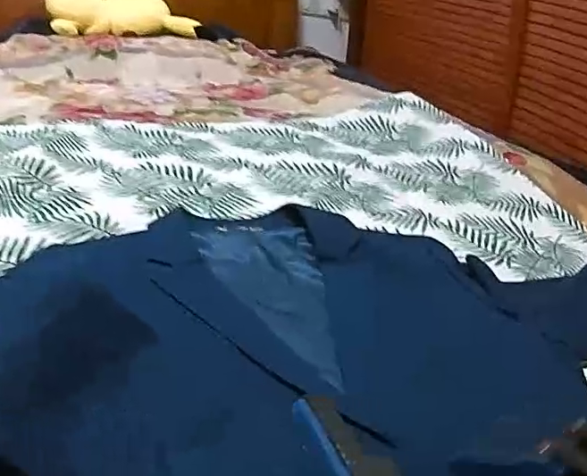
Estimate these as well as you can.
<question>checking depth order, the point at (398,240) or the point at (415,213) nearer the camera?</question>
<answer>point at (398,240)</answer>
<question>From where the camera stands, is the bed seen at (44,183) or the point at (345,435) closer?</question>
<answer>point at (345,435)</answer>
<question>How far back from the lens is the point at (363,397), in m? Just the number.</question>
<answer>0.377</answer>
